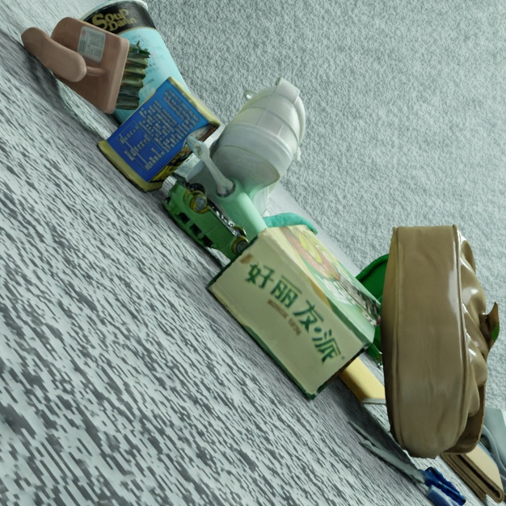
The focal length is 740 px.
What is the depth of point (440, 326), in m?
0.609
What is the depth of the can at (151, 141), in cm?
64.6
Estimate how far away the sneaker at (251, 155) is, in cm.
72.6
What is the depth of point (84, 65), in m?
0.624
